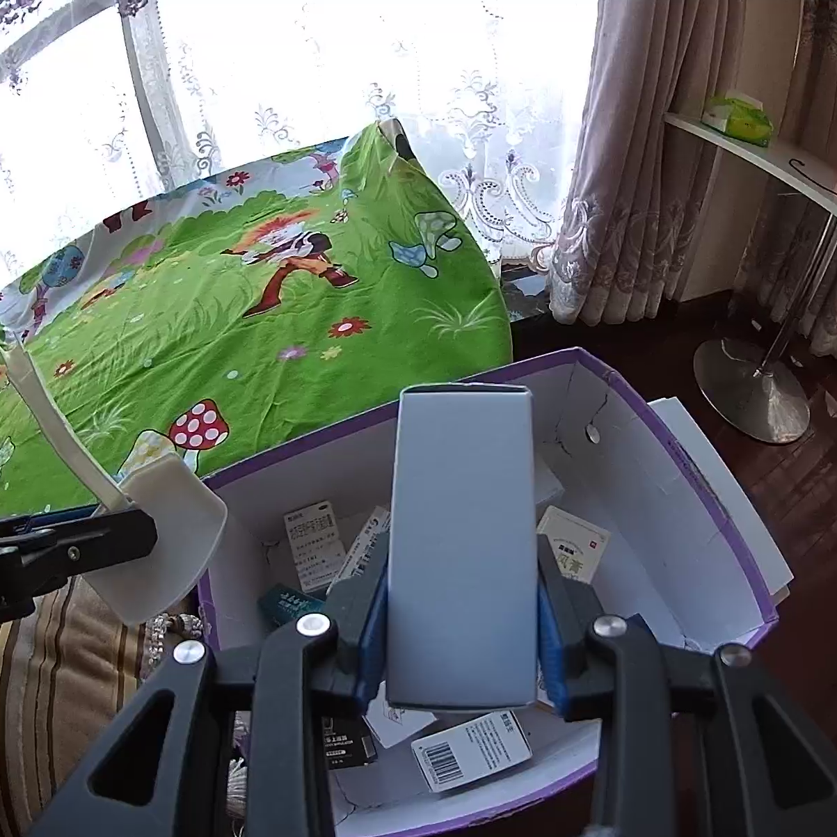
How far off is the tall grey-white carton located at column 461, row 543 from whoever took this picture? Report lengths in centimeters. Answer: 9.8 cm
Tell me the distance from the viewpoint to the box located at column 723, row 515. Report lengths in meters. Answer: 0.223 m
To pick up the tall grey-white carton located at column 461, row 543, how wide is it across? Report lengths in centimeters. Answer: 3.5 cm
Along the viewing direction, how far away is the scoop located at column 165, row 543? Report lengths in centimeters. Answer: 13.1 cm
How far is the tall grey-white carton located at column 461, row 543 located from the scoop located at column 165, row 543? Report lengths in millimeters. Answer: 120 mm
